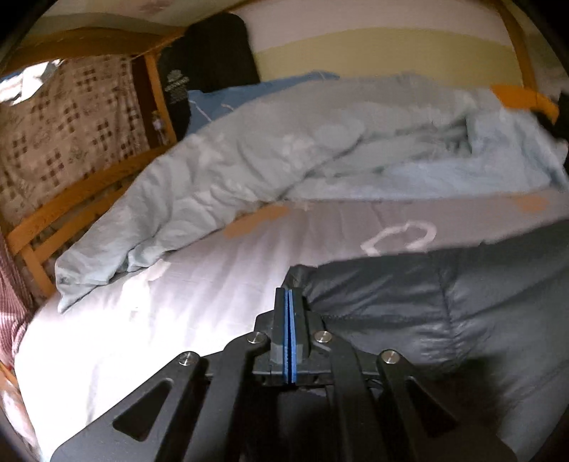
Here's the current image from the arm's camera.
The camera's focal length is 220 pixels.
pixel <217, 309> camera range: 8.7 in
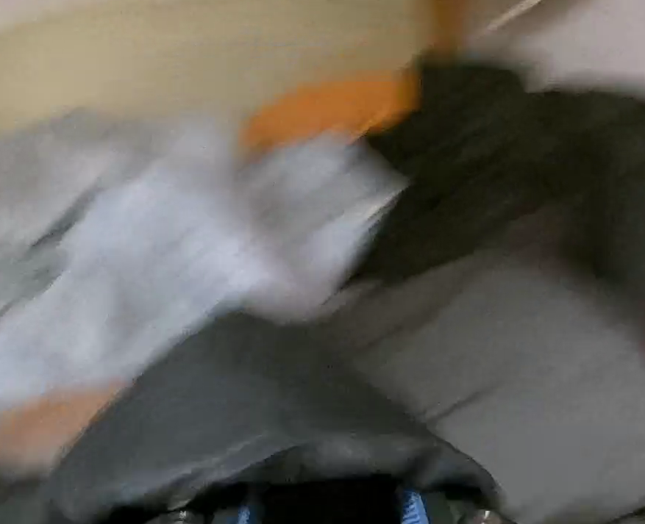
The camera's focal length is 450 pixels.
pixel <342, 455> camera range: 3.3 in
